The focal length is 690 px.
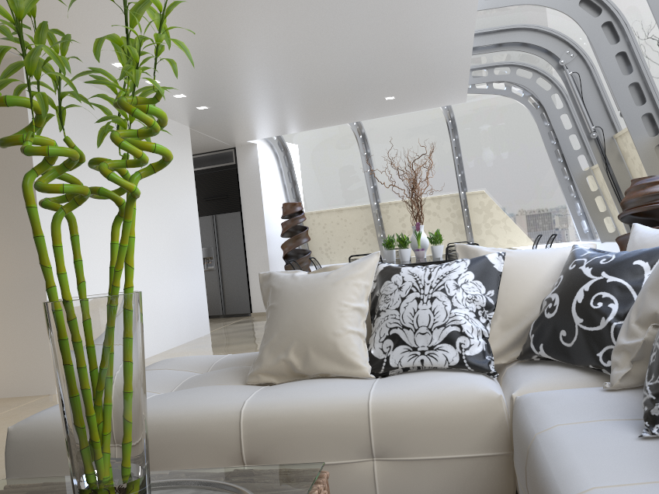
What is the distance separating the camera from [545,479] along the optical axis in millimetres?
1520

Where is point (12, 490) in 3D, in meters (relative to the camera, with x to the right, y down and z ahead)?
(-0.87, 0.66, 1.89)

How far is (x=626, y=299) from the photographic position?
2.29m

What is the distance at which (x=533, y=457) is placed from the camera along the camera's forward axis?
1.70m

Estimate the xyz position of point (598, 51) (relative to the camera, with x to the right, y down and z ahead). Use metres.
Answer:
(2.39, -1.74, 6.09)

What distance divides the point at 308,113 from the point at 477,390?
7602mm

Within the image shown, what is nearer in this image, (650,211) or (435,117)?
(650,211)

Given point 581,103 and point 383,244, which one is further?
point 383,244

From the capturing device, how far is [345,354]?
2.67 meters

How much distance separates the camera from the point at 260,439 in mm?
2397

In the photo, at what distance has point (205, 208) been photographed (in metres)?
12.1

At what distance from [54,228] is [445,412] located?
1.43m

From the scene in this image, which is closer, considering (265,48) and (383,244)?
(265,48)

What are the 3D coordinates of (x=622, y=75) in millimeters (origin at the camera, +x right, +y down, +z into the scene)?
(2604, -1519, 6062)

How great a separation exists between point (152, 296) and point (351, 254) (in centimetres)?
520

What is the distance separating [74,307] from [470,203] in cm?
1047

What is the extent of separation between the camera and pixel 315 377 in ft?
9.35

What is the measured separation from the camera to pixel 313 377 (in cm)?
278

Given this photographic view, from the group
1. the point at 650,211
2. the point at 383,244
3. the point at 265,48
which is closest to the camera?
the point at 650,211

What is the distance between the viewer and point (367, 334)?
2.99 m

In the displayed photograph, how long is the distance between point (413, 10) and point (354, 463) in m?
4.37

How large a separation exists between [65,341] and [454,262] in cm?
175

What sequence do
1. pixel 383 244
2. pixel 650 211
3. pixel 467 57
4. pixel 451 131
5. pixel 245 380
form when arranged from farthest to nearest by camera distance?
pixel 451 131
pixel 383 244
pixel 467 57
pixel 650 211
pixel 245 380
